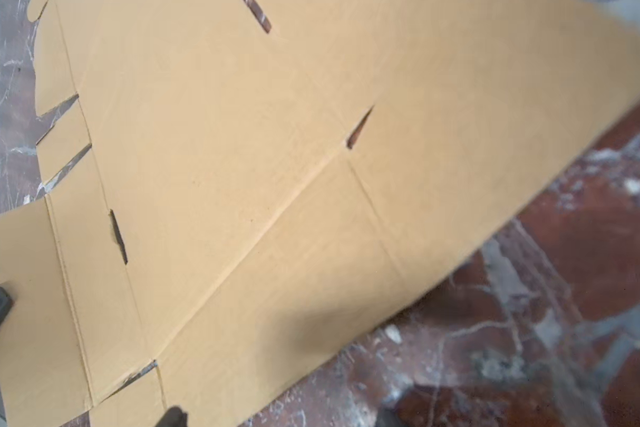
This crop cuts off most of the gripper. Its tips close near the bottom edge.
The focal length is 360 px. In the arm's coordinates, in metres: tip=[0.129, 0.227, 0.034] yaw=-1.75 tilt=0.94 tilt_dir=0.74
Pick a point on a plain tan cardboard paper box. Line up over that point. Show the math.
Plain tan cardboard paper box: at (308, 162)
Where the gripper would land: (329, 396)
Offset right in the picture ≈ -0.005 m
Offset up in the picture ≈ 0.069 m
Picture right, in the arm's axes = (cos(yaw), sin(yaw)) = (cos(-1.75), sin(-1.75)) = (-0.178, -0.984)
Picture up, in the arm's axes = (-sin(yaw), cos(yaw)) = (0.984, -0.178)
Move = offset right × picture right + offset up × picture up = -0.005 × (-0.178, -0.984) + 0.069 × (0.984, -0.178) = (0.069, -0.007) m
Target = tip + move = (0.129, 0.227) + (0.069, -0.007) = (0.198, 0.220) m
Distance to move = √(0.069² + (-0.007)²) = 0.069 m
Lined up already (within 0.02 m)? 0.069 ≥ 0.02, so no
